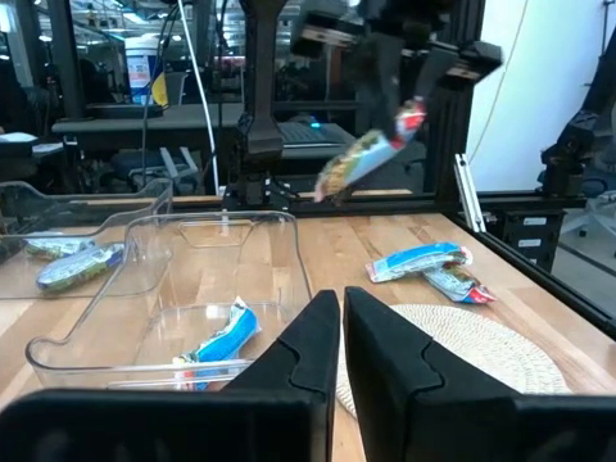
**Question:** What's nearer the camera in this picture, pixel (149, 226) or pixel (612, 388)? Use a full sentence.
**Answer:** Between pixel (612, 388) and pixel (149, 226), the nearer to the camera turns out to be pixel (612, 388).

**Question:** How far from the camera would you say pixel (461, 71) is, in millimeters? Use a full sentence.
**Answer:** Pixel (461, 71) has a depth from the camera of 377 millimetres.

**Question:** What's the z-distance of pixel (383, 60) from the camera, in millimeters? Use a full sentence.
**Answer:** Pixel (383, 60) sits 332 millimetres from the camera.

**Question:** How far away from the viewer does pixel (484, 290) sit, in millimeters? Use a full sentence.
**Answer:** The range from the camera to pixel (484, 290) is 478 millimetres.

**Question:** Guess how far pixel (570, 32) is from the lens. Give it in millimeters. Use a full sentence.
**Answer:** Looking through the camera, pixel (570, 32) is about 2485 millimetres away.

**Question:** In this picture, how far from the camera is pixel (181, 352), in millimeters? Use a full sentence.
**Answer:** Seen from the camera, pixel (181, 352) lies at a depth of 387 millimetres.

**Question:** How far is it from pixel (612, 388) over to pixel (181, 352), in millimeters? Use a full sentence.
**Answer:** The segment joining pixel (612, 388) and pixel (181, 352) has a length of 375 millimetres.

